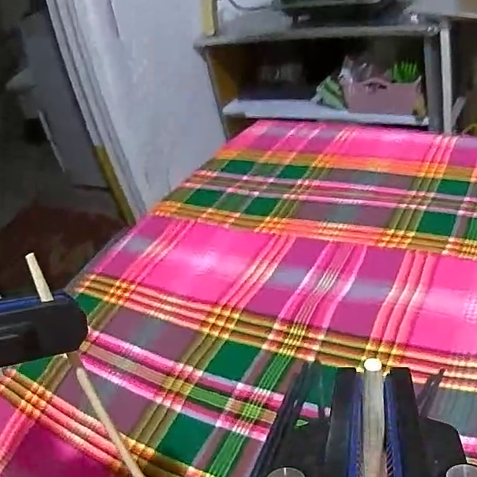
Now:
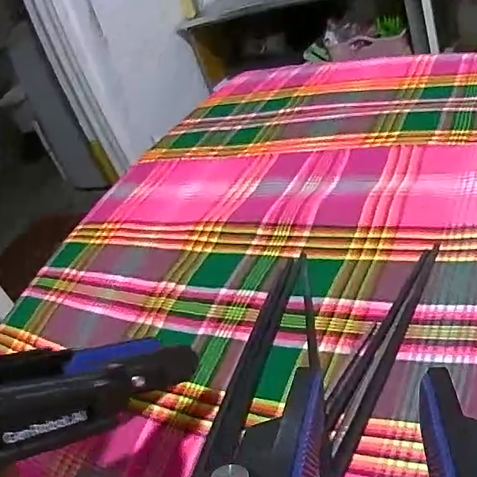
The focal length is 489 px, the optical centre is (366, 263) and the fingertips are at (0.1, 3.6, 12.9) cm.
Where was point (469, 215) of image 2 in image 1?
[474, 342]
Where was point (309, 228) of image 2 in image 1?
[324, 331]
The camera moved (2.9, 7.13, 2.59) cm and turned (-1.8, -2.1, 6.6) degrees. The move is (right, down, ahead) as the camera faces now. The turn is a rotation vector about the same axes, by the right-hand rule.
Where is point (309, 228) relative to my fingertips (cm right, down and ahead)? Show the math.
In image 1: (324, 331)
Lens distortion: small
Corrected for the turn = (324, 331) rotated by (1.8, 2.1, -6.6) degrees = (349, 319)
Shift in y = 319 − 228 = 91 px
Pixels from centre = 319 − 263 = 56 px
Depth = (focal length × move down − pixels from centre × move ahead) ÷ shift = (489 × 7.13 − 56 × 2.59) ÷ 91 = (3486.57 − 145.04) ÷ 91 = 3341.53 ÷ 91 = 36.7 cm
Right of the camera = (x − centre x) × depth ÷ focal length = (309 − 366) × 36.7 ÷ 489 = -4.3 cm
Down from the camera = (y − centre y) × depth ÷ focal length = (228 − 263) × 36.7 ÷ 489 = -2.6 cm
Offset = (right, down, depth) − fingertips = (-4.3, -2.6, 36.7) − (0.1, 3.6, 12.9) = (-4.4, -6.2, 23.8) cm
Between the fingers? no
